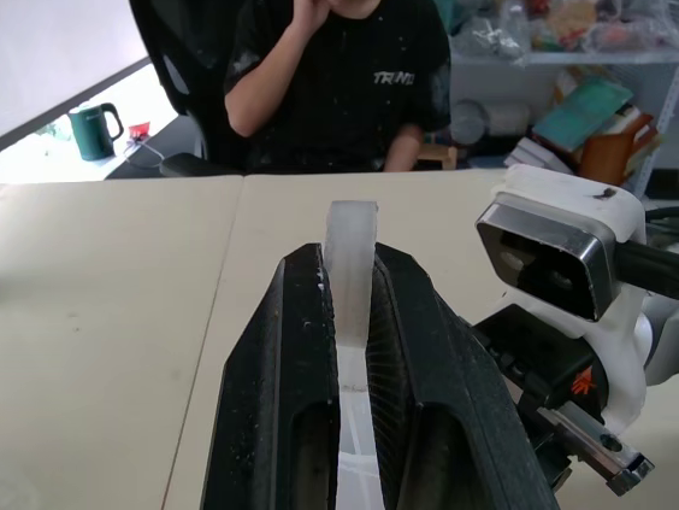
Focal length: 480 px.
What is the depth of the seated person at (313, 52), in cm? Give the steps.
Physical span ≈ 42.6 cm
Edge pixels: (232, 52), (449, 52)
Span in the image = 449 − 232 = 217 px
Distance = focal length × physical span / span in the image = 480 × 42.6 / 217 = 94.2 cm
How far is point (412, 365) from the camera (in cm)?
6.3
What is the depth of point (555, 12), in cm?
137.0
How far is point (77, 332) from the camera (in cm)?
41.3
